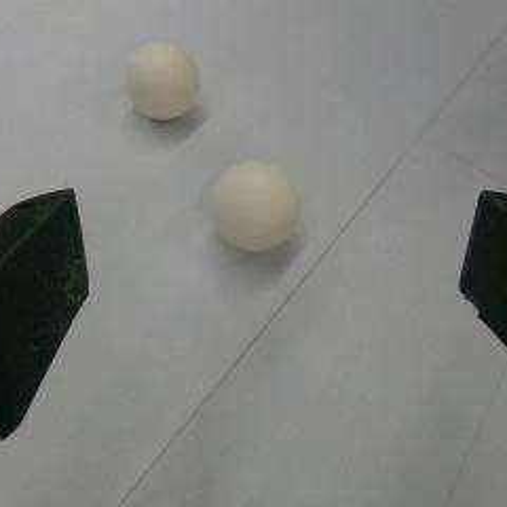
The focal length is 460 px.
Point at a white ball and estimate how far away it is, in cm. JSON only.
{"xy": [256, 205], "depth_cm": 19.0}
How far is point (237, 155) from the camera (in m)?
0.251
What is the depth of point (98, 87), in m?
0.271
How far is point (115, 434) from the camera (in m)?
0.170
